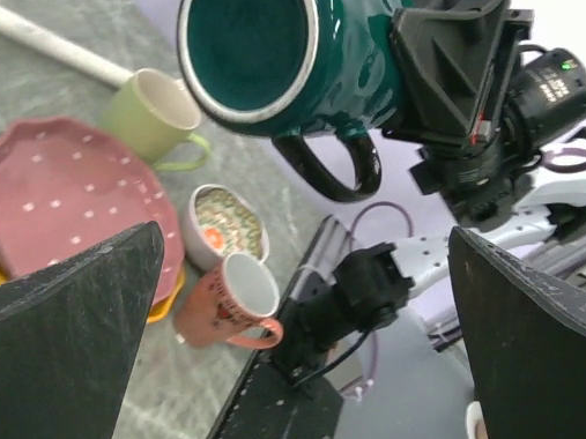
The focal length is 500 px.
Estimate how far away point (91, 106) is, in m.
0.584
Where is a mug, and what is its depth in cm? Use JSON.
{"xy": [289, 7], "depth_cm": 18.8}
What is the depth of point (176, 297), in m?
0.502
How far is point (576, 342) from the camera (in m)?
0.075
